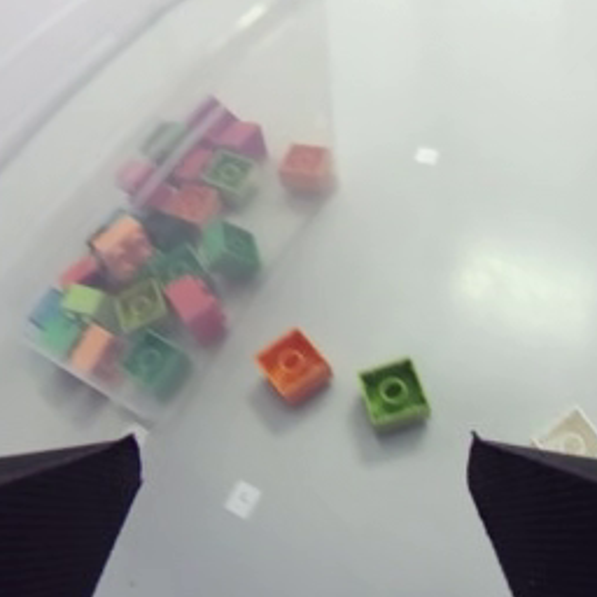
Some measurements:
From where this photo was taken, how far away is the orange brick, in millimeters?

304 mm.

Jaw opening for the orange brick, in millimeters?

35 mm.

